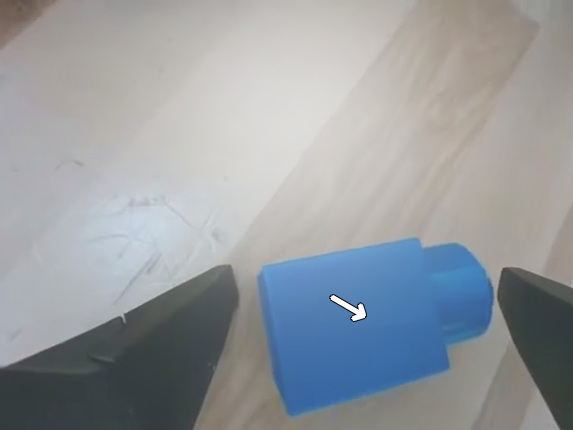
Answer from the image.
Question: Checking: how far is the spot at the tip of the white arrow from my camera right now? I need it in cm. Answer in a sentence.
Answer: Along the camera's viewing axis, the spot at the tip of the white arrow is 9.0 cm out.

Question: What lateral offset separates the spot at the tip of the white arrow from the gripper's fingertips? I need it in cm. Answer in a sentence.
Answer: Measured left/right from the fingertips, the spot at the tip of the white arrow sits 0.4 cm left.

